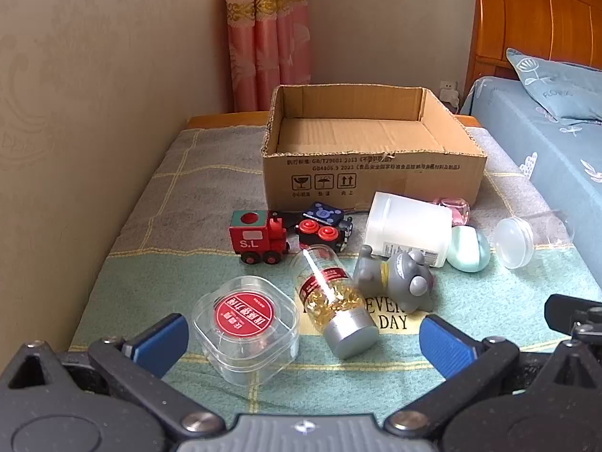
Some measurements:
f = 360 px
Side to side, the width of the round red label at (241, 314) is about 4.5 cm.
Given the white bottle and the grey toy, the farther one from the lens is the white bottle.
